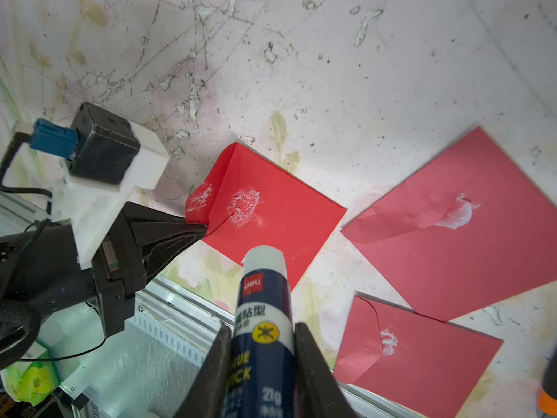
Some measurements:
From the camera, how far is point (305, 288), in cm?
24.3 cm
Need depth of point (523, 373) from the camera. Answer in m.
0.203 m
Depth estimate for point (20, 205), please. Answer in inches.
14.9 in
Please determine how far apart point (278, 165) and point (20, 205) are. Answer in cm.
49.2 cm
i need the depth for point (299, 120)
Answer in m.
0.188 m
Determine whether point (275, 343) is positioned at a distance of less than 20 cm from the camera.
yes
